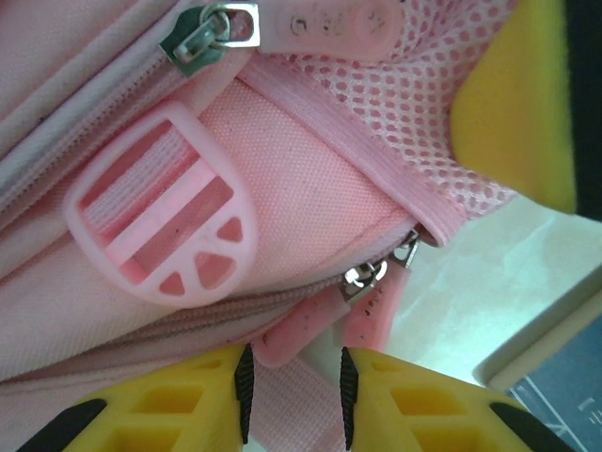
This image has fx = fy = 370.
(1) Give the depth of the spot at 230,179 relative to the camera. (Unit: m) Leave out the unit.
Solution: 0.074
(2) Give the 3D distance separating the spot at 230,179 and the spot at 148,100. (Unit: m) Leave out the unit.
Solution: 0.023
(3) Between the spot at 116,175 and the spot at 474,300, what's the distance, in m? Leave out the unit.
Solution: 0.103
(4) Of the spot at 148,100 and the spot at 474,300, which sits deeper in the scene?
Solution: spot at 474,300
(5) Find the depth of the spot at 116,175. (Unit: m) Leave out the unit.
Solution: 0.075
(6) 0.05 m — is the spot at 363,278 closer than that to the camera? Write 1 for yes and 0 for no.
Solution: 0
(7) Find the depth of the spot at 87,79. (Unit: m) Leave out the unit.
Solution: 0.071
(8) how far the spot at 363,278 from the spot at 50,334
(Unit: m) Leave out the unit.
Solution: 0.074
